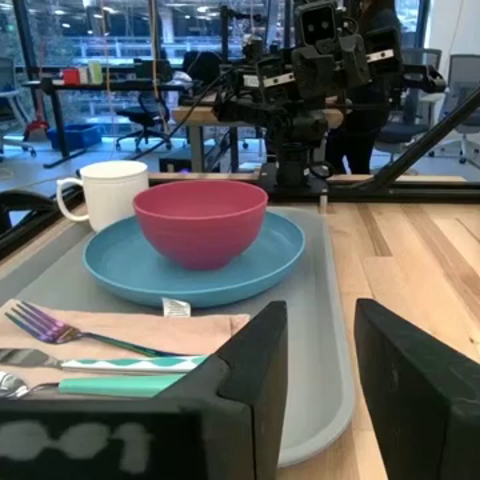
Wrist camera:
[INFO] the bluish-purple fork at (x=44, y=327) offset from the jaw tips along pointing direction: 24 cm
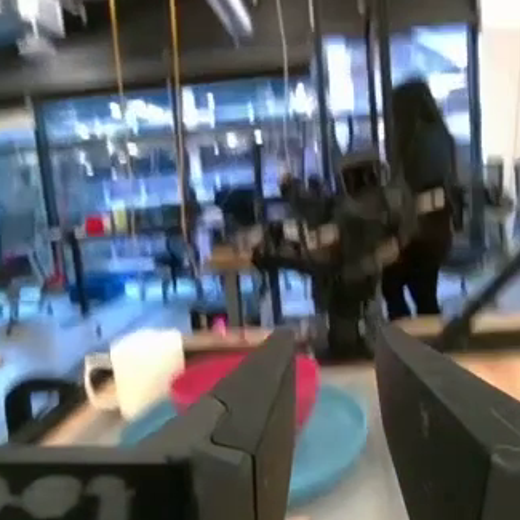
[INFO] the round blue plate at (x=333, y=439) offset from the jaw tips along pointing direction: 33 cm
